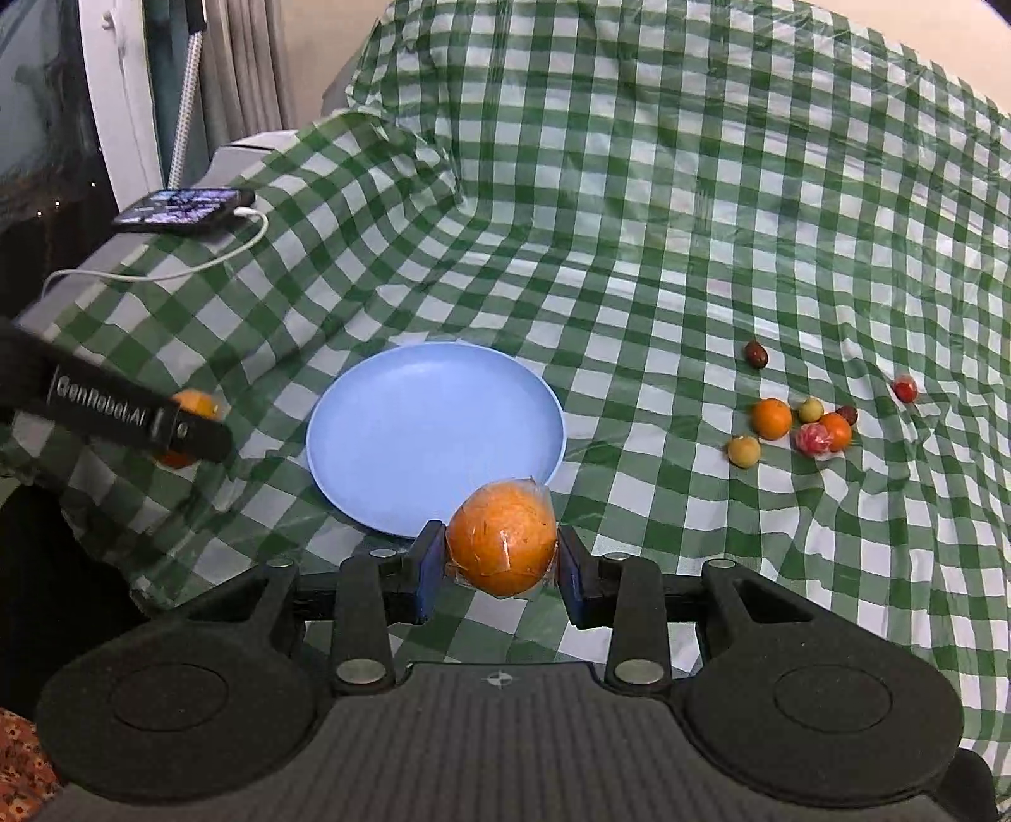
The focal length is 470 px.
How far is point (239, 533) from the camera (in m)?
0.289
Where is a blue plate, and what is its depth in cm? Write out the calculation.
Location: (409, 432)
Edges: (314, 479), (546, 384)
Span in pixels = sqrt((546 - 314)^2 + (479 - 384)^2) = 251 px
True span: about 20.1 cm
Distance from the camera = focal length * true span / span in pixels = 470 * 20.1 / 251 = 37.6 cm
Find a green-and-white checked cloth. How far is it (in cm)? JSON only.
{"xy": [605, 192], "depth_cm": 57.4}
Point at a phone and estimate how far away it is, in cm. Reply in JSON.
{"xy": [170, 209], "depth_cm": 33.9}
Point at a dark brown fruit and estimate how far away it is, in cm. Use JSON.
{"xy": [756, 355], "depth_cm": 44.4}
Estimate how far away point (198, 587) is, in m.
0.262
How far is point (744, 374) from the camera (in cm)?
44.3
